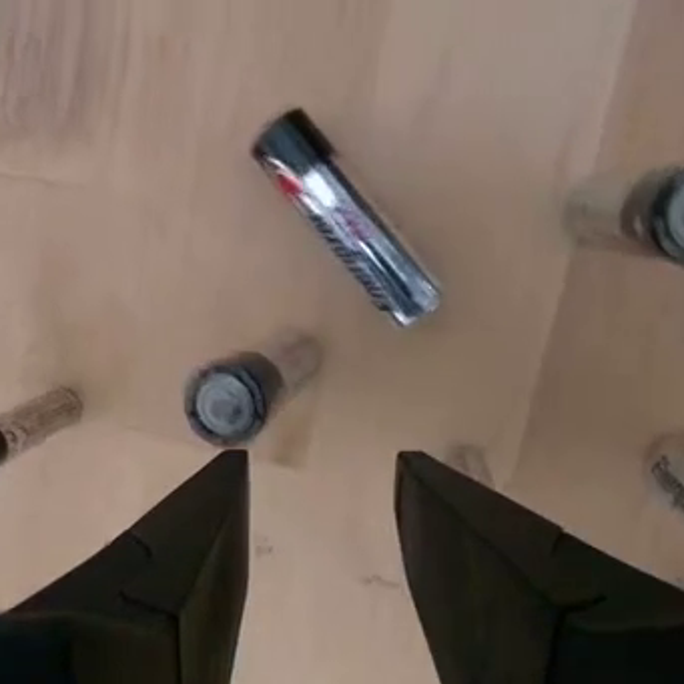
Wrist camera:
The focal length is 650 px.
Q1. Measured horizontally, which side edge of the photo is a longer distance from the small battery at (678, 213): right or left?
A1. left

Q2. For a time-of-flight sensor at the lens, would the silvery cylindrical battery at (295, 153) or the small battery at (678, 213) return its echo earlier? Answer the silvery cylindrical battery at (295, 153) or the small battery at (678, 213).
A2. the small battery

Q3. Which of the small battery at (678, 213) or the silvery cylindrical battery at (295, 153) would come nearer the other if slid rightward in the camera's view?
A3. the silvery cylindrical battery

